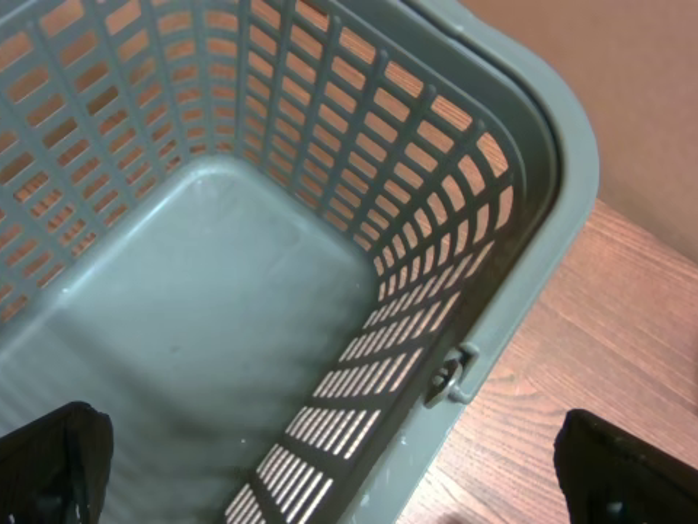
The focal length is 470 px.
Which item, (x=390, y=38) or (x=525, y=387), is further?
(x=525, y=387)

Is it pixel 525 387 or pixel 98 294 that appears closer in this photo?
pixel 98 294

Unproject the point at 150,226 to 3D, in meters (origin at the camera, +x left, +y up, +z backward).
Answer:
(0.189, 0.034, -0.442)

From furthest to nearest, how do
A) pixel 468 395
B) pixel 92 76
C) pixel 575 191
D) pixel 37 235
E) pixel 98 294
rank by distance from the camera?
pixel 98 294 > pixel 37 235 > pixel 92 76 > pixel 575 191 > pixel 468 395

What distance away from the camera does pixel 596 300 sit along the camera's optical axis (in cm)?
53.9

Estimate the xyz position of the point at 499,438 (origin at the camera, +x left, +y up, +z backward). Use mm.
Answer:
(-146, -172, -464)

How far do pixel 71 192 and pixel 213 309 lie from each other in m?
0.152

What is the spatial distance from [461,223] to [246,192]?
24.1cm

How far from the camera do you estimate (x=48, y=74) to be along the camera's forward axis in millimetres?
270

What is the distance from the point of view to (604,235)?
57.3 cm

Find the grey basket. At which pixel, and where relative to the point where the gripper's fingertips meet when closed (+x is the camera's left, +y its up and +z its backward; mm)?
[516, 173], offset (-91, 79, -151)

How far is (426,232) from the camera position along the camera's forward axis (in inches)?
15.60

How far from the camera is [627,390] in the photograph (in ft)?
1.667

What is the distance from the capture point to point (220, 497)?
38.2 centimetres

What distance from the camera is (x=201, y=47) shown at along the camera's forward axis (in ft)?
1.160

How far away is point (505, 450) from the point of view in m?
0.461

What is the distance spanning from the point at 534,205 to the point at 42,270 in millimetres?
372

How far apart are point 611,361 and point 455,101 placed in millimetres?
396
